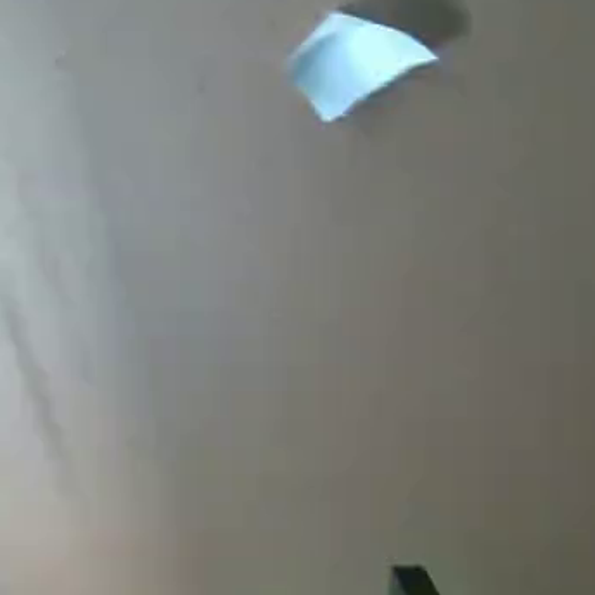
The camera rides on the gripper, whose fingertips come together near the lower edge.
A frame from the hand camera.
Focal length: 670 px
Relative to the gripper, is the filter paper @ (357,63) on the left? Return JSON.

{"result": false}

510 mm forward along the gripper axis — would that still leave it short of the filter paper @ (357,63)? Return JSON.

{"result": false}

